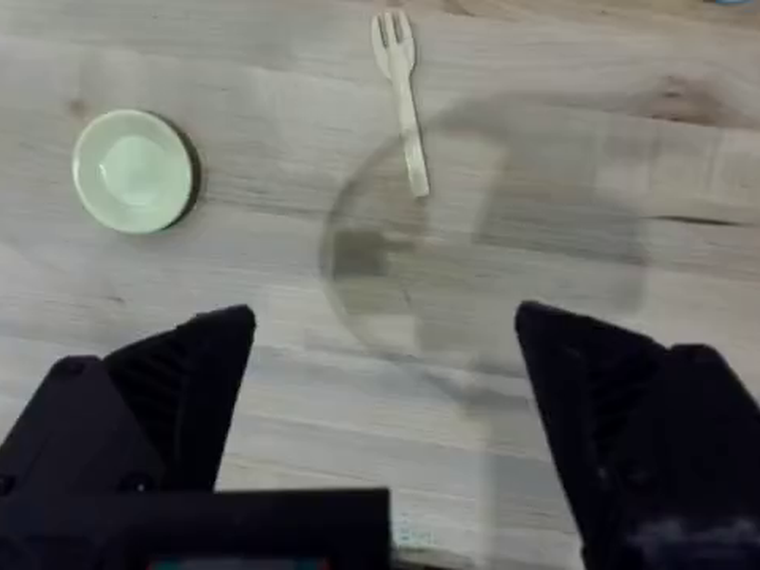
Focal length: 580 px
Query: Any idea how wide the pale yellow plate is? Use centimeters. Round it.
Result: 8 cm or so.
